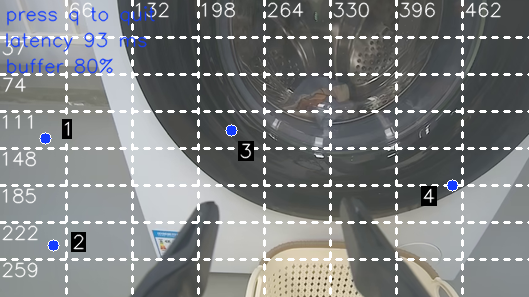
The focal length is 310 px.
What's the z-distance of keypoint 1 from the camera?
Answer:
0.981 m.
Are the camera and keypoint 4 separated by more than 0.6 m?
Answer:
No.
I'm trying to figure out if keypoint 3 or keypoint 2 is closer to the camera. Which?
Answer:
Keypoint 3.
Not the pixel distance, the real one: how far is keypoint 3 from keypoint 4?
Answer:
0.298 m.
